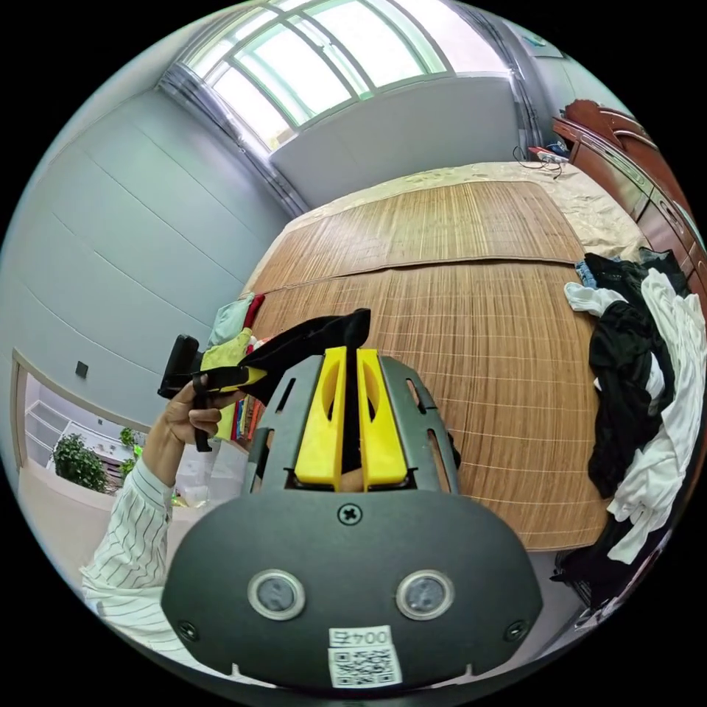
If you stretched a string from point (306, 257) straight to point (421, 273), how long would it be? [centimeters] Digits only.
72.5

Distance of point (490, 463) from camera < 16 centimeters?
No.

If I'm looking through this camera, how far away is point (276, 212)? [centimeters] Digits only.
208.8

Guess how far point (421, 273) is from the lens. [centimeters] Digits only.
63.0

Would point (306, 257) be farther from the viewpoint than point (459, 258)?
Yes.

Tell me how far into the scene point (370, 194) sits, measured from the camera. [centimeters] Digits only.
110.9

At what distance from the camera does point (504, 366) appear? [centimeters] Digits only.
40.3

